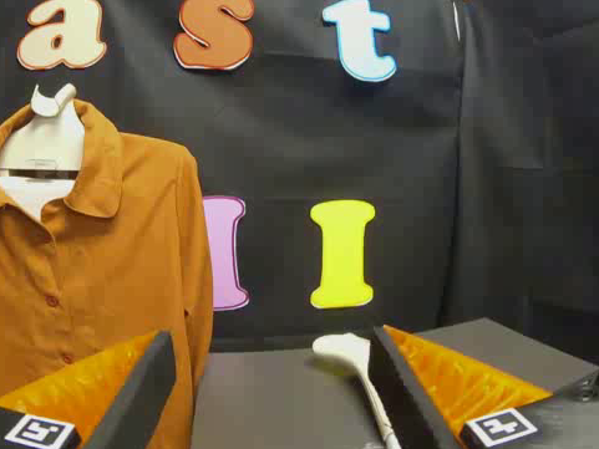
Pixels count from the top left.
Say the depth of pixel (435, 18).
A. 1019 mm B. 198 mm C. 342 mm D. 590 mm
A. 1019 mm
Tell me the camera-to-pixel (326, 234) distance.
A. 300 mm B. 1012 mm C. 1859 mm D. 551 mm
B. 1012 mm
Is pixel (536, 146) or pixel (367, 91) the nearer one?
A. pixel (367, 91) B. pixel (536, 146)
B. pixel (536, 146)
